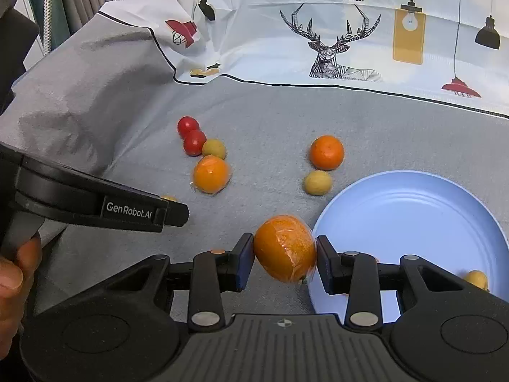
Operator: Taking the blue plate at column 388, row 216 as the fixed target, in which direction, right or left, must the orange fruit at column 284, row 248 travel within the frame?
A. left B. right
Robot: B
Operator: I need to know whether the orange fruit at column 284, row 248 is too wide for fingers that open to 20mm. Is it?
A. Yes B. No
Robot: A
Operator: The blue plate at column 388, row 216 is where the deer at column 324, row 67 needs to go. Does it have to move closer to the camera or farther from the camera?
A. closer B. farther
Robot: A
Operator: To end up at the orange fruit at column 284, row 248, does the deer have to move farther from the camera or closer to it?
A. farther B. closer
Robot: B
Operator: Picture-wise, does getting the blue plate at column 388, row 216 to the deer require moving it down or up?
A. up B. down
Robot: A
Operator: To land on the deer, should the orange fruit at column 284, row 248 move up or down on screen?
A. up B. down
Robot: A
